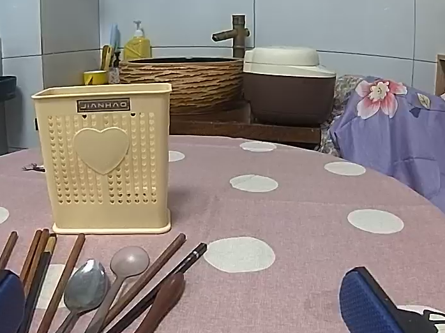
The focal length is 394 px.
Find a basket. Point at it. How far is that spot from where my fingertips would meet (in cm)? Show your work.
Where the fingertips would meet: at (184, 267), depth ≈ 12.9 cm
Basket: at (103, 163), depth ≈ 39.7 cm
Forward = object depth - fingertip depth = 39.7 - 12.9 = 26.8 cm
Right of the fingertips ≈ -8.0 cm
Down from the fingertips ≈ -3.3 cm
Straight-line distance = √(forward² + right² + down²) = √(26.8² + (-8.0)² + (-3.3)²) = 28.2 cm
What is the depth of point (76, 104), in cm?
37.6
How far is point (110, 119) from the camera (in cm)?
38.3
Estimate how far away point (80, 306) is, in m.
0.29
